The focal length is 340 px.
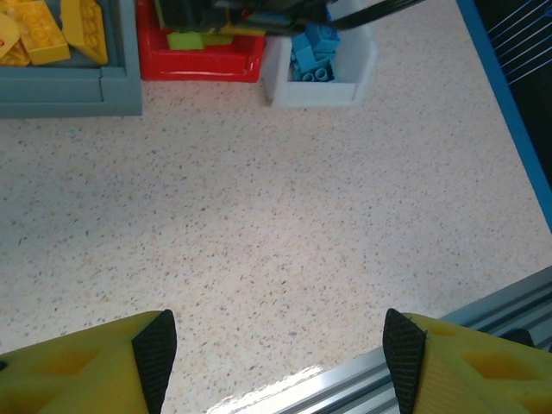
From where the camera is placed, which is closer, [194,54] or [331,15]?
[194,54]

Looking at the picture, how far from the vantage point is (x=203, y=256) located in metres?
0.322

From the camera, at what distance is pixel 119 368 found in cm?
6.4

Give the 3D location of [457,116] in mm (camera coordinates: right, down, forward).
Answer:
(286, -141, 524)

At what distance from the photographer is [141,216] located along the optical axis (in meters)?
0.310

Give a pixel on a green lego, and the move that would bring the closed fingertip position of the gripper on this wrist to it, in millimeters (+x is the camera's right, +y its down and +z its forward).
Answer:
(185, 40), offset (-92, -200, 240)

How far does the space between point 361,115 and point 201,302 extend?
1.021 feet

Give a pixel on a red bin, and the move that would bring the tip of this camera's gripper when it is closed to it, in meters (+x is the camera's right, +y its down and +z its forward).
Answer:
(203, 65), offset (-0.074, -0.175, 0.239)

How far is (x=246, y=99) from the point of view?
386 millimetres

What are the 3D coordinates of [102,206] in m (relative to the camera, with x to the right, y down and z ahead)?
(-0.156, 0.000, 0.300)

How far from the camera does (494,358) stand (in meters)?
0.069

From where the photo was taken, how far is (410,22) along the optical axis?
542 mm

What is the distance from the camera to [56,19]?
324mm

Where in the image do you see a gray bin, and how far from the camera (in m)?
(69, 90), 0.264 m

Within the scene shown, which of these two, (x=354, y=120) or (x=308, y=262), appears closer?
(x=308, y=262)

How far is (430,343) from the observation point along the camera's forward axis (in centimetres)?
7.0

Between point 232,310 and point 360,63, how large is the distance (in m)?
0.310

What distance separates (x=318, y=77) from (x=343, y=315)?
27.8 centimetres

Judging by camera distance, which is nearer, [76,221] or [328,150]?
[76,221]

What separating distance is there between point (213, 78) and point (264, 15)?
13.9cm

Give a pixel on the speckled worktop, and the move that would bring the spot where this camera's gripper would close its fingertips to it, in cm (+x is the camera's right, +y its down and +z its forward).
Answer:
(276, 225), offset (-0.1, -1.4, 26.6)

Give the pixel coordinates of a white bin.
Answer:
[319,90]
